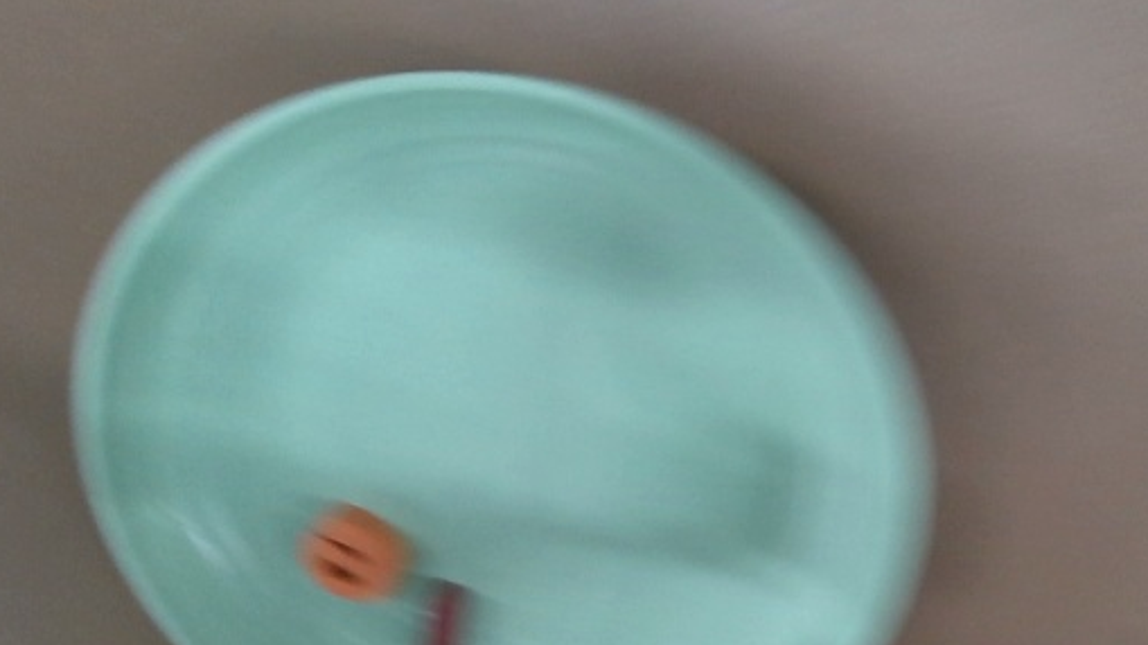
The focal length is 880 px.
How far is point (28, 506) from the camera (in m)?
0.243
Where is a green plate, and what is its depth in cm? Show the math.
Location: (648, 278)
Opposite edges: (87, 303), (915, 579)
Size in the image = √((915 − 87)² + (579 − 303)²) = 873 px
True size ≈ 21.4 cm
Distance from the camera = focal length × true size ÷ size in the image = 880 × 21.4 ÷ 873 = 21.6 cm
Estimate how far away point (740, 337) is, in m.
0.208
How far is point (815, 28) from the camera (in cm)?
18.9
